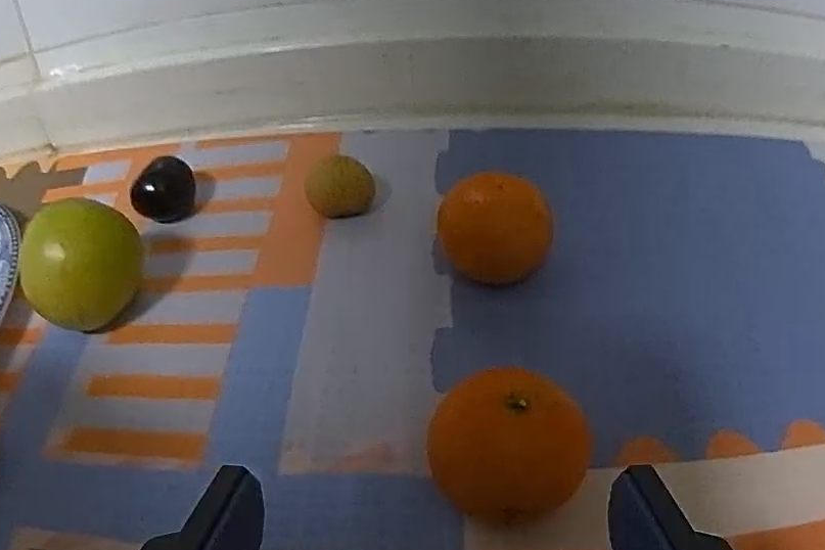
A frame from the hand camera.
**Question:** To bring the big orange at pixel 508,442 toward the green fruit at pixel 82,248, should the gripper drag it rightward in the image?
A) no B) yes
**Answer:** A

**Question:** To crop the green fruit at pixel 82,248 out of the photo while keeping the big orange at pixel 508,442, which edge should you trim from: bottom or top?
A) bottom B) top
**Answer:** B

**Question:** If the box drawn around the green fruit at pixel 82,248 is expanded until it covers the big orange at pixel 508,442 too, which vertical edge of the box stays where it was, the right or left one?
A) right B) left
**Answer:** B

